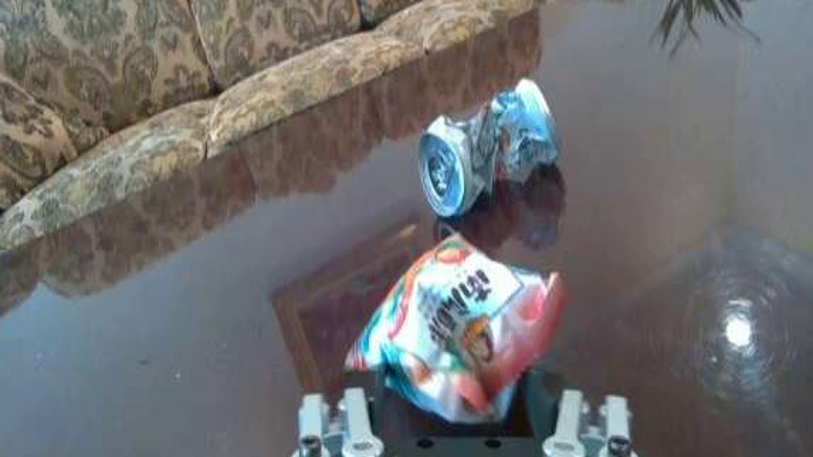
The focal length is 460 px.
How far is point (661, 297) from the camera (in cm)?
26.6
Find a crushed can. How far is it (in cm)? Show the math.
Location: (487, 145)
Endpoints: (421, 181), (552, 116)
Apparent size = √((552 - 421)² + (181 - 116)²) = 146 px
Actual size ≈ 11.7 cm
Distance = focal length · actual size / apparent size = 460 · 11.7 / 146 = 36.9 cm
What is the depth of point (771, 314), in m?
0.24
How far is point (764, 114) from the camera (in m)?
0.38
